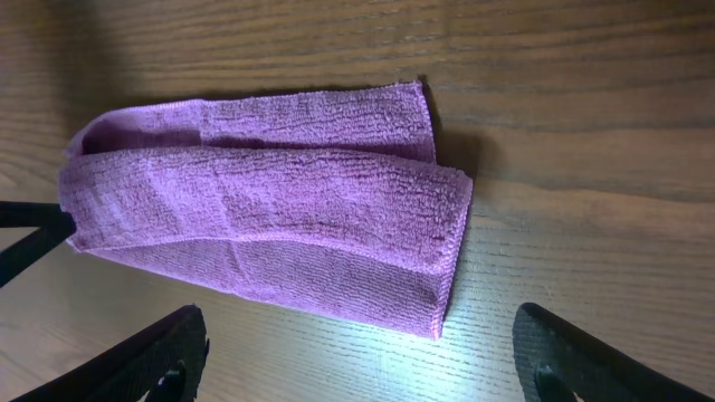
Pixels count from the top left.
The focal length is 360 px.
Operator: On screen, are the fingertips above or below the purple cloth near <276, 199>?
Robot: below
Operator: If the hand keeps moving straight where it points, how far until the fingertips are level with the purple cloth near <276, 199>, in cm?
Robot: 11.2 cm
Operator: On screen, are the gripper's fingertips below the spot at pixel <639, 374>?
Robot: no
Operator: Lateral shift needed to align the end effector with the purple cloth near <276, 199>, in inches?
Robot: left by 1.7 in
